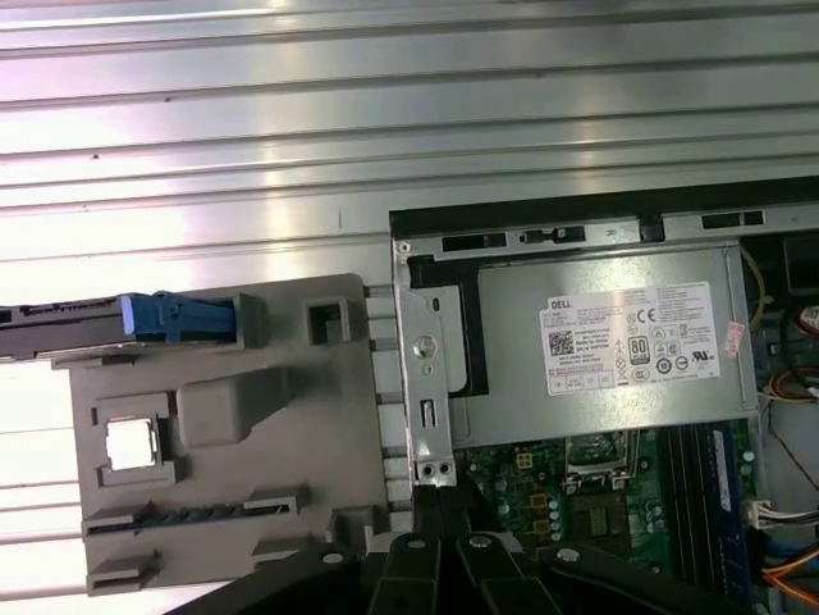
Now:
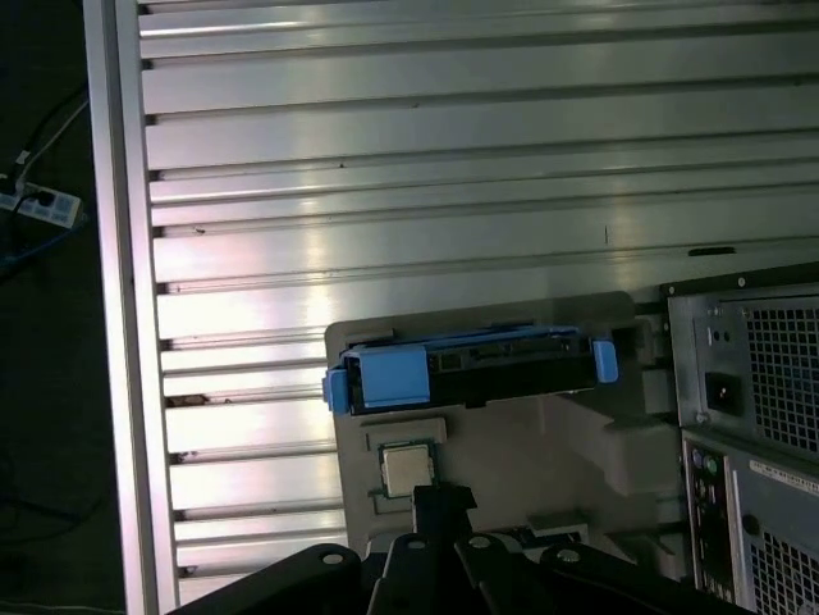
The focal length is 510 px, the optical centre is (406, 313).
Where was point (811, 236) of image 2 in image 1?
hidden
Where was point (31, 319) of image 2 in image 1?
out of view
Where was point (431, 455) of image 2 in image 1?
[154, 429]
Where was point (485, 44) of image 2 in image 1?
[228, 42]
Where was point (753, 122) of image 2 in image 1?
[485, 112]
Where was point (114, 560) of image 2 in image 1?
hidden
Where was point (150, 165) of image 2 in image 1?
out of view
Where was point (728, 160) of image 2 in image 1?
[462, 149]
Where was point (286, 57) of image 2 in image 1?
[38, 55]
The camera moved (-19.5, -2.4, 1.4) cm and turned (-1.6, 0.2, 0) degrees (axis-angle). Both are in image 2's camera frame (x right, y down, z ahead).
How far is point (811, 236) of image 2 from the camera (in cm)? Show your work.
Match in image 1: hidden, so can't triangulate
Estimated depth ≈ 36.9 cm
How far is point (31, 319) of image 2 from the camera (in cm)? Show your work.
Match in image 1: out of view, so can't triangulate
Estimated depth ≈ 115.4 cm
